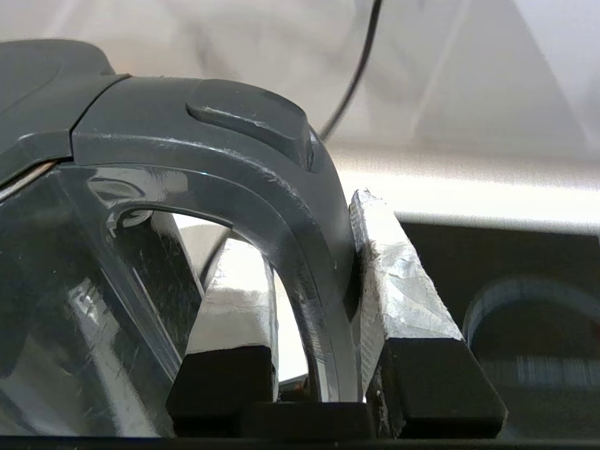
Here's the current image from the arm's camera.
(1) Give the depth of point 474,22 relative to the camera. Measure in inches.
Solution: 14.2
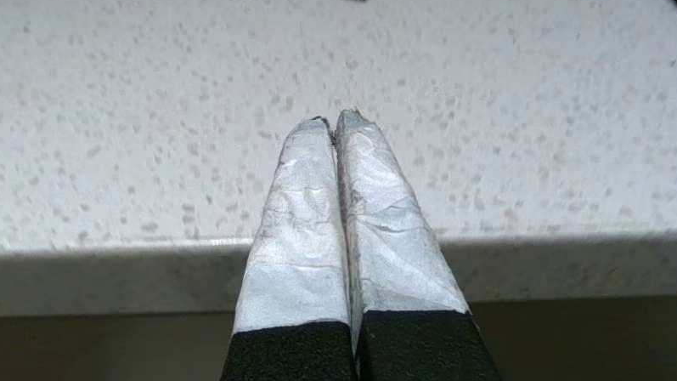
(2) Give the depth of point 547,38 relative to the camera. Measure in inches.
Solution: 9.8
